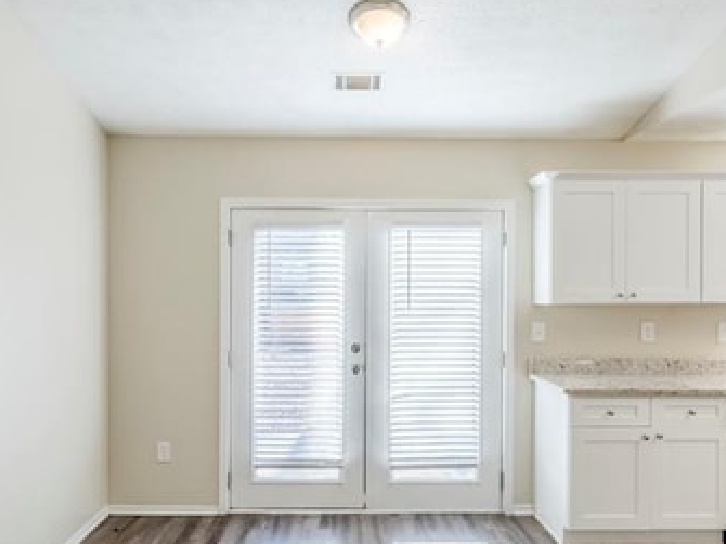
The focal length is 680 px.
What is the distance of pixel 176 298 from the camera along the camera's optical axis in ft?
14.4

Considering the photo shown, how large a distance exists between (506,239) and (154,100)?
2.31 meters

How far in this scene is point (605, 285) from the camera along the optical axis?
4136mm

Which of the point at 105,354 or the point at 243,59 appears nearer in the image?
the point at 243,59

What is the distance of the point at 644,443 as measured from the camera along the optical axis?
379cm

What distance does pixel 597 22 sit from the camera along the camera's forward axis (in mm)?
3181

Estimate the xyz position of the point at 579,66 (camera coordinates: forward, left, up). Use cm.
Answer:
(356, -111, 105)

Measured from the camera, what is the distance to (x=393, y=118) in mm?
4159

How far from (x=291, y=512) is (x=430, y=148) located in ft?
8.26

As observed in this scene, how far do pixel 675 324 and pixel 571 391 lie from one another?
1.13m

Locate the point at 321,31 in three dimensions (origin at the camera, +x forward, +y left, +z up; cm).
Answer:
(323, 20, 112)

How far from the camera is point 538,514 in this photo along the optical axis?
428 centimetres

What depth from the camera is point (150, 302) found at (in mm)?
4382

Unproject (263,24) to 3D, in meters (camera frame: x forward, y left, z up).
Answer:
(3.18, 0.46, 1.14)

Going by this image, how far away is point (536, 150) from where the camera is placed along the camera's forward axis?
4501 millimetres

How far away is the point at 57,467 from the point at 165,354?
40.9 inches

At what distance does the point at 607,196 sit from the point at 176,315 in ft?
9.12

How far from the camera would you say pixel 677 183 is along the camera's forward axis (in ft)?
13.5

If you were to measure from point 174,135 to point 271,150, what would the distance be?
24.8 inches

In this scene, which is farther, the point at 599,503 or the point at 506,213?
the point at 506,213
